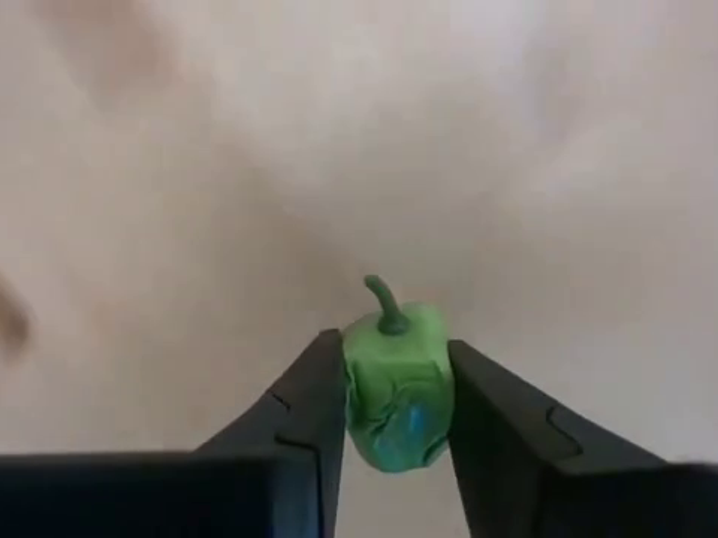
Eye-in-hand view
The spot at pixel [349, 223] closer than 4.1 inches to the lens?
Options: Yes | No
No
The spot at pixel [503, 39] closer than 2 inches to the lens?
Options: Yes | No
No
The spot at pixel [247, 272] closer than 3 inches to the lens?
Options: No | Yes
No
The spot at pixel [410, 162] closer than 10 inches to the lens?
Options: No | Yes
Yes
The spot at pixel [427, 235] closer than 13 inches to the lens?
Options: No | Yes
Yes
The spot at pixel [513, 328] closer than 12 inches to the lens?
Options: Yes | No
Yes
